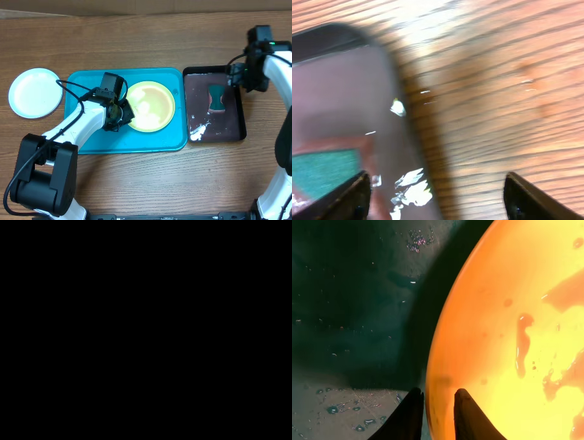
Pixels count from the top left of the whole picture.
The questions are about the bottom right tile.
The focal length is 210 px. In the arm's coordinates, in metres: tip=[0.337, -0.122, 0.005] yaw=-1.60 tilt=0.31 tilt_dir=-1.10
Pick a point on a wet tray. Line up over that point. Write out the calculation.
Wet tray: at (309, 304)
Where the gripper would land: (432, 387)
Gap right in the picture ~ -0.047 m
Gap up in the picture ~ 0.044 m
Picture right, in the arm's axes = (cos(yaw), sin(yaw)) = (cos(-1.60), sin(-1.60)) = (-0.029, -1.000)
Picture up, in the arm's axes = (-sin(yaw), cos(yaw)) = (1.000, -0.029)
Move = gap right * picture right + gap up * picture up = -0.047 * (-0.029, -1.000) + 0.044 * (1.000, -0.029) = (0.045, 0.046) m
Goal = tip + move = (0.337, -0.122) + (0.045, 0.046) = (0.382, -0.076) m
Length of the move = sqrt(0.045**2 + 0.046**2) = 0.064 m
Lined up already (within 0.02 m)? 0.064 >= 0.02, so no
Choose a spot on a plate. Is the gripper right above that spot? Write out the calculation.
Plate: at (541, 317)
Where the gripper would land: (432, 387)
Gap right in the picture ~ 0.063 m
Gap up in the picture ~ 0.029 m
Picture right, in the arm's axes = (cos(yaw), sin(yaw)) = (cos(-1.60), sin(-1.60)) = (-0.029, -1.000)
Picture up, in the arm's axes = (-sin(yaw), cos(yaw)) = (1.000, -0.029)
Move = gap right * picture right + gap up * picture up = 0.063 * (-0.029, -1.000) + 0.029 * (1.000, -0.029) = (0.027, -0.064) m
Goal = tip + move = (0.337, -0.122) + (0.027, -0.064) = (0.364, -0.186) m
Length of the move = sqrt(0.027**2 + (-0.064)**2) = 0.069 m
Lined up (within 0.02 m)? 0.069 >= 0.02, so no
